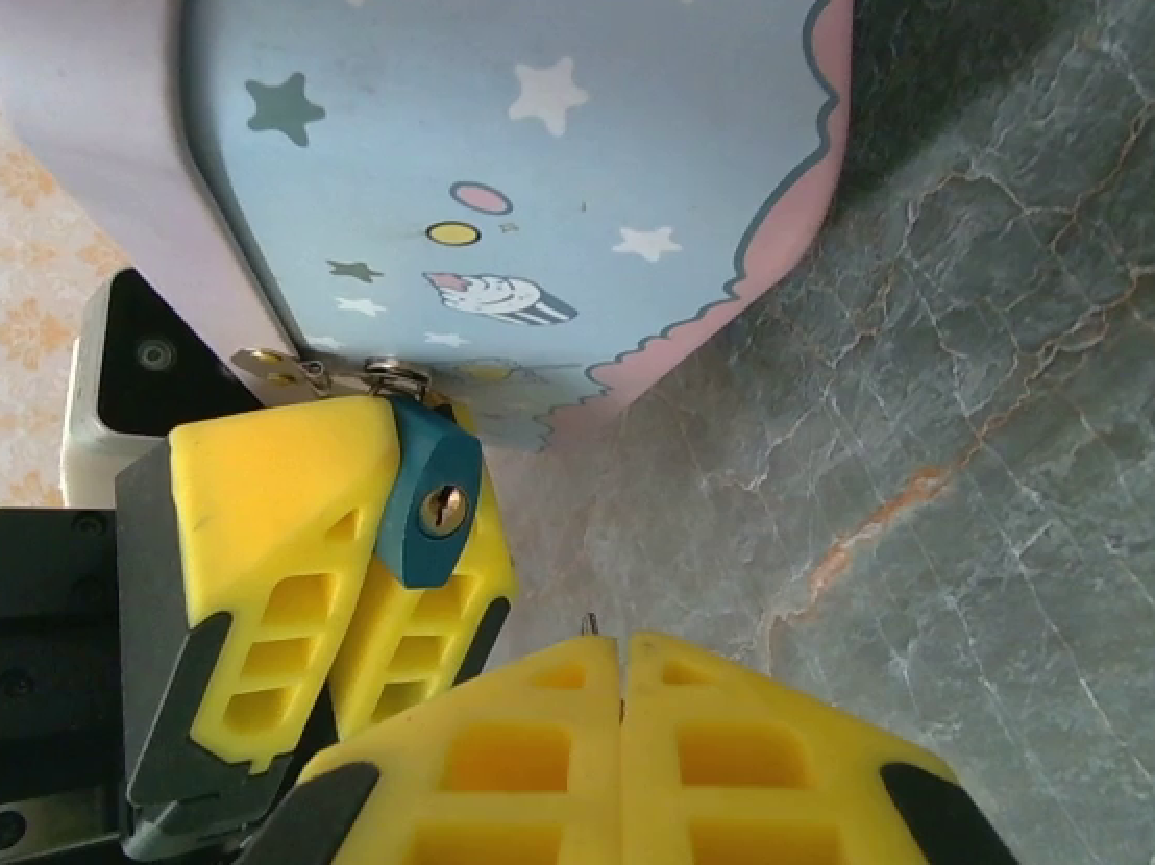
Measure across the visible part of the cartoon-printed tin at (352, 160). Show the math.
True size ≈ 7.7 cm
Endpoints: (42, 160), (841, 160)
Apparent size = 841 - 42 = 799 px
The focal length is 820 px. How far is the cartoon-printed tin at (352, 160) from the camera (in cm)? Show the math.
Depth = focal length × true size / apparent size = 820 × 7.7 / 799 = 7.9 cm
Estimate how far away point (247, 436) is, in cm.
12.8
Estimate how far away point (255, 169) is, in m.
0.079
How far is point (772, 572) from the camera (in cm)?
19.9
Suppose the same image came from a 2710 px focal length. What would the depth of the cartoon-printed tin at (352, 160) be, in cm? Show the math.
Depth = focal length × true size / apparent size = 2710 × 7.7 / 799 = 26.1 cm
